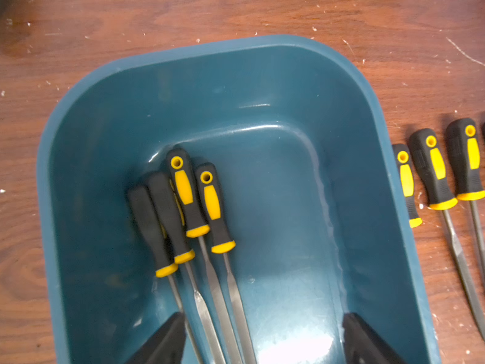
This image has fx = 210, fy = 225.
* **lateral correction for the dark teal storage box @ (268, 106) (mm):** 5 to the right
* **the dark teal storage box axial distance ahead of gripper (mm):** 106
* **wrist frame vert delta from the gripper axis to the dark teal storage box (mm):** 76 up
